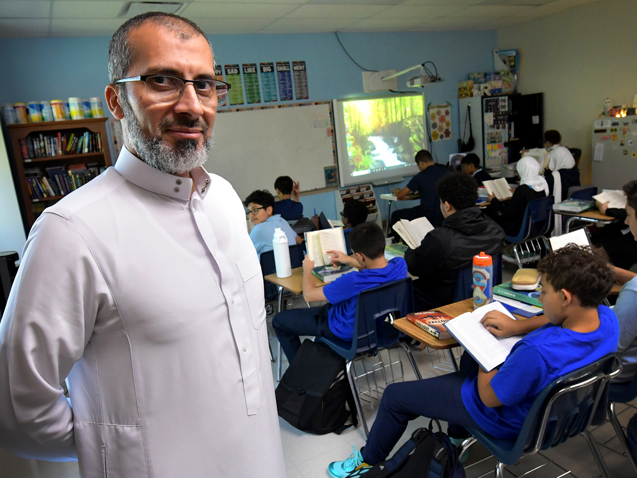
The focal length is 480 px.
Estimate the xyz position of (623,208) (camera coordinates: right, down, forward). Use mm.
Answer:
(2397, -242, 3885)

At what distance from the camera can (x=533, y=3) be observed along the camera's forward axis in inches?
242

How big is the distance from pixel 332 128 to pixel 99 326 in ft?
19.7

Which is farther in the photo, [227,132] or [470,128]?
[470,128]

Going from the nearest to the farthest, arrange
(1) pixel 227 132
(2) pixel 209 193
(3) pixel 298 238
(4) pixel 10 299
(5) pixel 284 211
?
(4) pixel 10 299
(2) pixel 209 193
(3) pixel 298 238
(5) pixel 284 211
(1) pixel 227 132

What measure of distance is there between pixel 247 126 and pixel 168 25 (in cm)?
524

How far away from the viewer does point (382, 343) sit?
246cm

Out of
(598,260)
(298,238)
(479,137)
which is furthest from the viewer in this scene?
(479,137)

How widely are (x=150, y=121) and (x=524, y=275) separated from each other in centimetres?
187

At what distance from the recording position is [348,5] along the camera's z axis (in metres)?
5.03

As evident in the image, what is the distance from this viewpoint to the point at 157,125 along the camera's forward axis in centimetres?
82

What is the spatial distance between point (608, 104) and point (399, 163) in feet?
9.28

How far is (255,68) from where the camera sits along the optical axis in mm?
5951

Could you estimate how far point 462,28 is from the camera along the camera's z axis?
23.9 ft

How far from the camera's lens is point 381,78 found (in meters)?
6.75

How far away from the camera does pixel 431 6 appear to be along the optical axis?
5.53 metres

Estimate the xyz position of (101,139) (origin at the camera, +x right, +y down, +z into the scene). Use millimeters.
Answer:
(-2145, -985, 4648)

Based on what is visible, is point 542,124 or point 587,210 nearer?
point 587,210

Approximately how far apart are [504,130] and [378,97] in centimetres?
208

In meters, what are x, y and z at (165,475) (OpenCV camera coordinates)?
(-0.28, 0.43, 0.85)

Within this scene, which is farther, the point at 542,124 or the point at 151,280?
the point at 542,124

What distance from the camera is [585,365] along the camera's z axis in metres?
1.48

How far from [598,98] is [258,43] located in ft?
15.4
